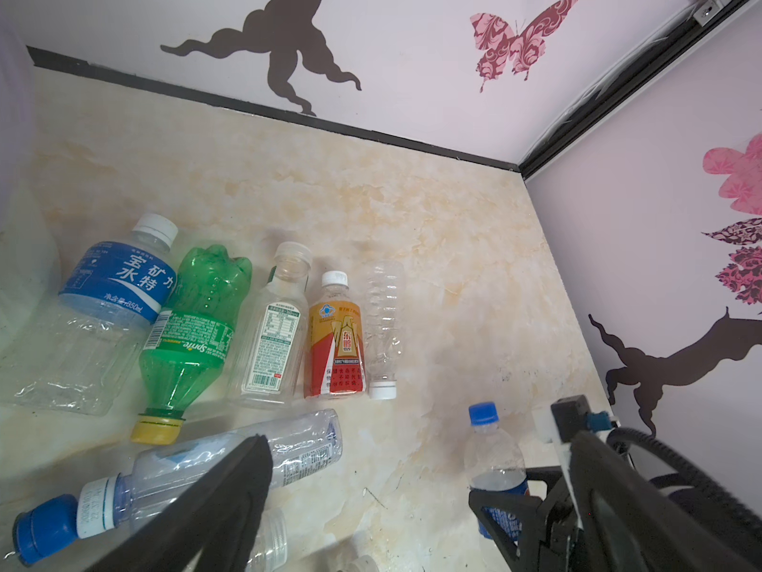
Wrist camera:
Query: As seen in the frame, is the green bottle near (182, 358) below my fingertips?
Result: no
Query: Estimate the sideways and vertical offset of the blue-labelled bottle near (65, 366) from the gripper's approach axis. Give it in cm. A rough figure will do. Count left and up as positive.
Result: 24, -7
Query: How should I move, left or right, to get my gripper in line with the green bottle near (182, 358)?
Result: left
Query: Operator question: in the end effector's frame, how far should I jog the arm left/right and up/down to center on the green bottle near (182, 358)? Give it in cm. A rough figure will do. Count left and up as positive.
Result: 19, -9
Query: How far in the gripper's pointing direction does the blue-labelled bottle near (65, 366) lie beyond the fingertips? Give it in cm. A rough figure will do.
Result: 11
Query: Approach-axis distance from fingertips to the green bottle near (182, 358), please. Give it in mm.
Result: 143
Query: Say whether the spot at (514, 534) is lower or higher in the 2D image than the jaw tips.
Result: lower
